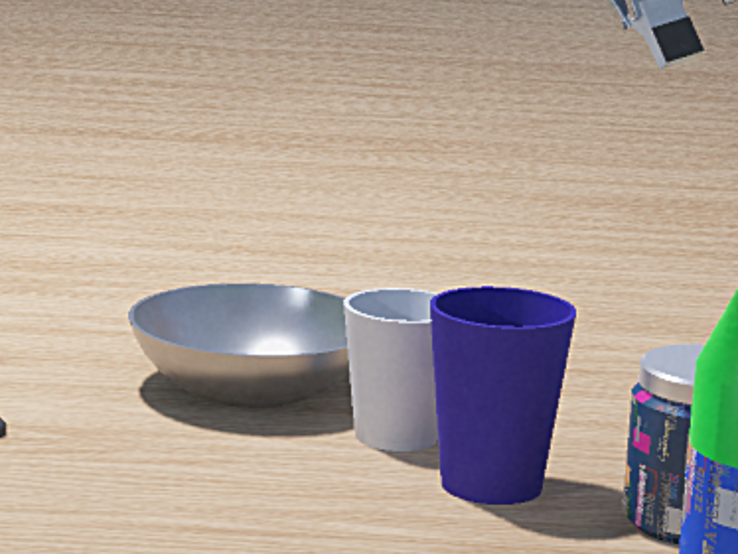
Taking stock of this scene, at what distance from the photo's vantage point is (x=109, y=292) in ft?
5.900

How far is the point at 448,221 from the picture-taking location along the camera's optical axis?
2054 mm

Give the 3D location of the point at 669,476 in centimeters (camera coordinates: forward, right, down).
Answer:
(135.4, 16.9, 11.2)

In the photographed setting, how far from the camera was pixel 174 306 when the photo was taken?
1.633m

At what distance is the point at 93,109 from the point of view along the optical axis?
242.8 centimetres

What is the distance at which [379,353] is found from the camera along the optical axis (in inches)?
57.92

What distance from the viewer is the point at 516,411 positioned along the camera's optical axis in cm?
139.2

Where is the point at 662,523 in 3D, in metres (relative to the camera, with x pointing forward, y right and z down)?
(1.364, 0.165, 0.139)

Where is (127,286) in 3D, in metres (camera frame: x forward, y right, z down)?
(1.816, -0.183, 0.007)

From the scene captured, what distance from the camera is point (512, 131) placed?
2422 mm

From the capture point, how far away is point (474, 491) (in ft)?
4.637

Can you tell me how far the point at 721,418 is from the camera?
1.055m
